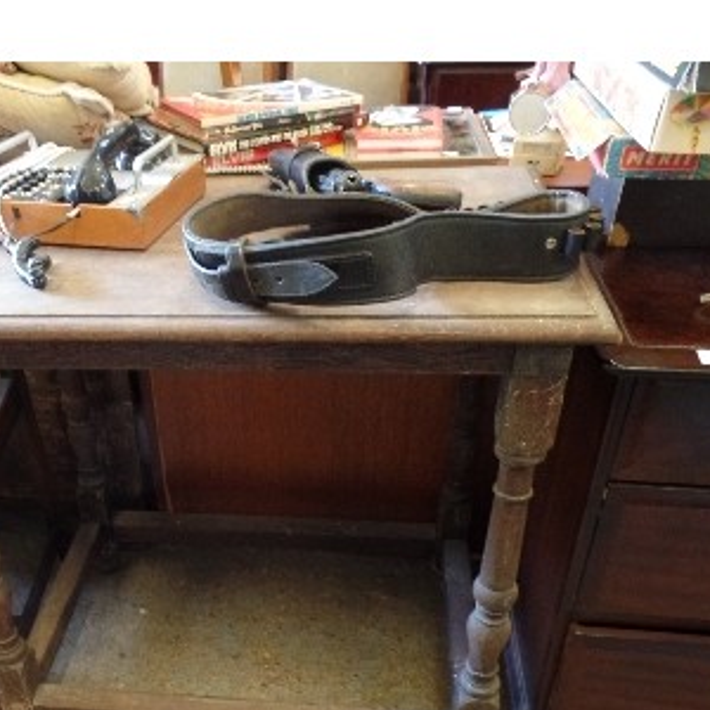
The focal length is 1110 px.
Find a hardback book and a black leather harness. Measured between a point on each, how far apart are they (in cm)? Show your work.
Hardback book: pixel (256, 102), depth: about 147.8 cm
Black leather harness: pixel (377, 242), depth: about 105.1 cm
Difference across the image: about 30.7 cm
Depth difference = 147.8 - 105.1 = 42.7 cm
Distance = sqrt(difference across the image^2 + depth difference^2) = sqrt(30.7^2 + 42.7^2) = 52.6 cm
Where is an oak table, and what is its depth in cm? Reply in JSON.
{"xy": [228, 337], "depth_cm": 108.6}
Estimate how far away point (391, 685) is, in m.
1.60
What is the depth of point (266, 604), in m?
1.76
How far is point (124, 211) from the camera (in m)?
1.21
